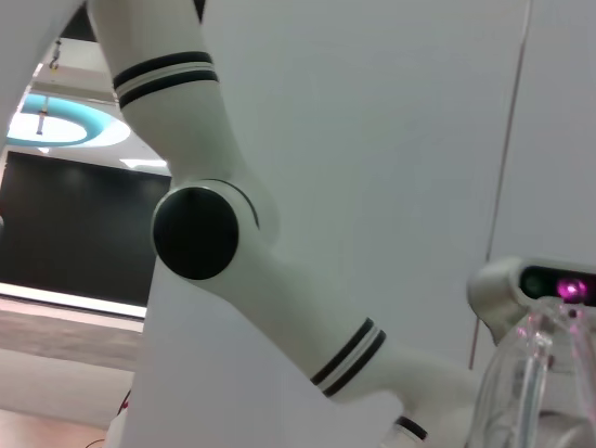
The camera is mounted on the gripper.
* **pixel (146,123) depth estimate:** 0.42 m
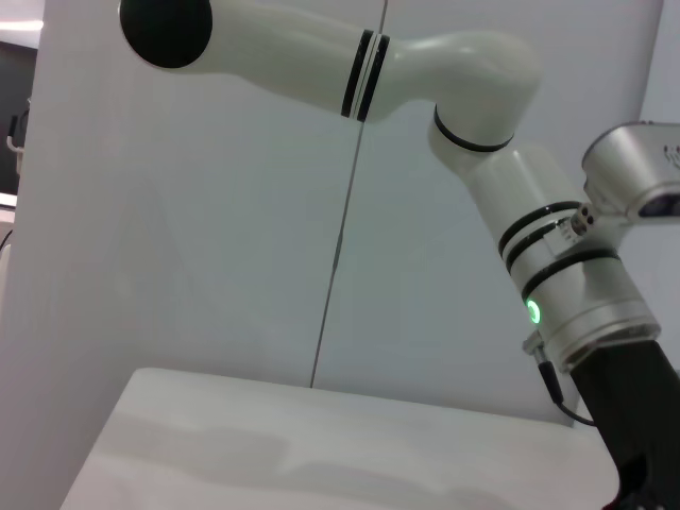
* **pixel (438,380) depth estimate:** 0.84 m
